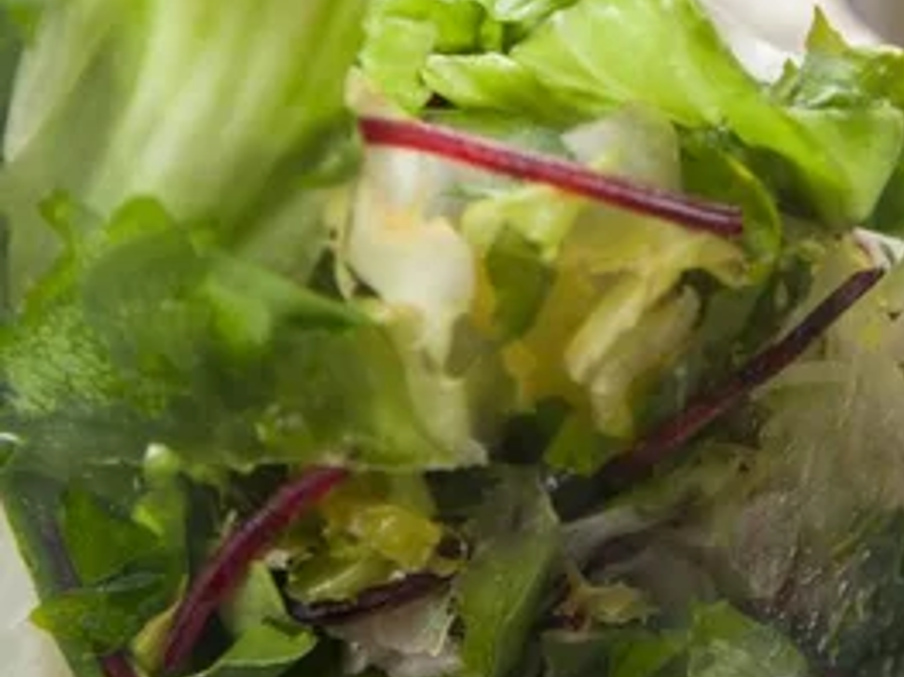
**What's the real length of the red beet stem at (555, 173), longest dimension? (Unit: inches) Format: JSON**
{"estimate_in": 2.1}

